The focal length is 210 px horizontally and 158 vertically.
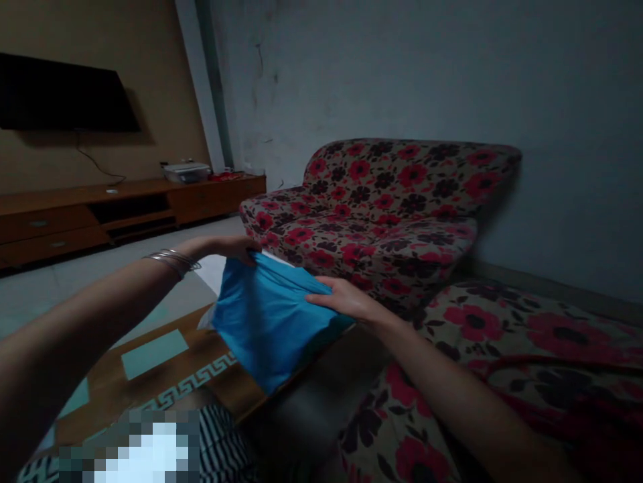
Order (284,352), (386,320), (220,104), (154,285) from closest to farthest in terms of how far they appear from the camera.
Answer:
(154,285), (386,320), (284,352), (220,104)

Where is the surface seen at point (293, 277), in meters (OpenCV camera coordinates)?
(-0.049, 0.080, 0.348)

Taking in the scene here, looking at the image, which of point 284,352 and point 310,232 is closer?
point 284,352

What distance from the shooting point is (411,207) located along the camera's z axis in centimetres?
125.7

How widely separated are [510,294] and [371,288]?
462 mm

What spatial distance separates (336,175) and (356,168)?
14.1cm

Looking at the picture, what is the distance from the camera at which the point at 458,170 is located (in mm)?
1115

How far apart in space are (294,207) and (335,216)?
267mm

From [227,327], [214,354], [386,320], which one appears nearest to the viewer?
[386,320]

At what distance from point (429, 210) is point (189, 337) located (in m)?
1.35

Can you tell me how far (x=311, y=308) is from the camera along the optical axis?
0.32 m

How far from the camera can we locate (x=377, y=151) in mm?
1292

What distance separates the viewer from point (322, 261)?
104.0 cm

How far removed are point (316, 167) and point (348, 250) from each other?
0.91 metres

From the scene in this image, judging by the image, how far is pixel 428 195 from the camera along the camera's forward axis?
3.890ft

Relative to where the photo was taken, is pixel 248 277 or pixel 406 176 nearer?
pixel 248 277

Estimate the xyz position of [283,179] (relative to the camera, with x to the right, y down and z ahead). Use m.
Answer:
(-0.378, -0.796, 2.034)

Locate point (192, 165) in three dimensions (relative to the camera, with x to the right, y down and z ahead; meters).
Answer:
(-1.261, -0.985, 1.915)

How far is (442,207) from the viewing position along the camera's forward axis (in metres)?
1.16

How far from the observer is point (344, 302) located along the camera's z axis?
0.30m

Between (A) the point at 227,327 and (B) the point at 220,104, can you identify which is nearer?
(A) the point at 227,327

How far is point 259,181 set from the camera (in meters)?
2.21

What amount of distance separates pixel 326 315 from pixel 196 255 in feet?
0.73
